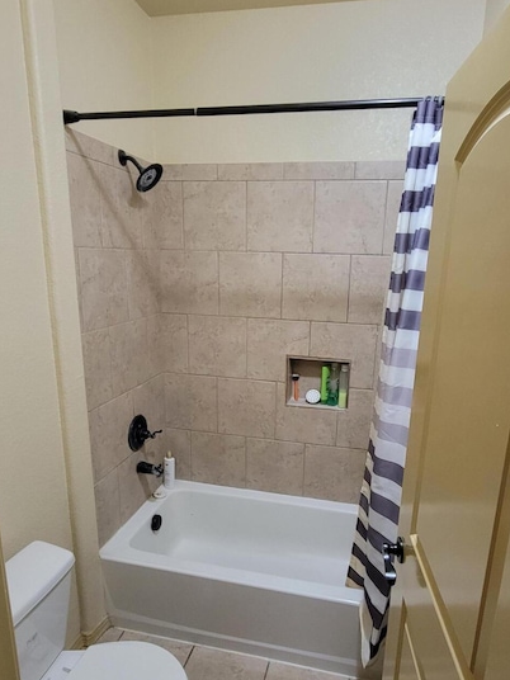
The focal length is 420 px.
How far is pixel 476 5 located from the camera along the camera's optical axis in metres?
1.76

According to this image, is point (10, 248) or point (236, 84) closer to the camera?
point (10, 248)

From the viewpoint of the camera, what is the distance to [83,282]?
168cm

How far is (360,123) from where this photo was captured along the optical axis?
1.94 m

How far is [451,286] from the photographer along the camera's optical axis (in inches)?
32.7

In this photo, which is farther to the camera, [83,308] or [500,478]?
[83,308]

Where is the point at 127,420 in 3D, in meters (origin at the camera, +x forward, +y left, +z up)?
(2.03, 0.60, -0.39)

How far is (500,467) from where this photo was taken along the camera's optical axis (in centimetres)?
57

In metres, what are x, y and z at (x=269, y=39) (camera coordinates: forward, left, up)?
(1.98, -0.08, 1.35)

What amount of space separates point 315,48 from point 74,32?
3.26 ft

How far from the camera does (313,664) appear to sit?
1.67 m

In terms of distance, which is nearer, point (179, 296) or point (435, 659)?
point (435, 659)

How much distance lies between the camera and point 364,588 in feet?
5.13

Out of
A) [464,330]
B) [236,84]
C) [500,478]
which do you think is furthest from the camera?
[236,84]

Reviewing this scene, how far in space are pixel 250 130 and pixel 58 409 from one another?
1.52 meters

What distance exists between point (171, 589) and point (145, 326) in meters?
1.20

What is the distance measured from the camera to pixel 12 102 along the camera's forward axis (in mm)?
1376

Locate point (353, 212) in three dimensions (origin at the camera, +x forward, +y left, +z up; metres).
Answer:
(1.99, -0.47, 0.59)

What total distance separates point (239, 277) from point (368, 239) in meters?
0.66

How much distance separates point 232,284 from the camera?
86.1 inches

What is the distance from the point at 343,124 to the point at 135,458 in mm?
1876

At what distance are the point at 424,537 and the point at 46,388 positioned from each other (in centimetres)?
131

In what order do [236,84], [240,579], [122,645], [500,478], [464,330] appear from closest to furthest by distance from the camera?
[500,478] < [464,330] < [122,645] < [240,579] < [236,84]
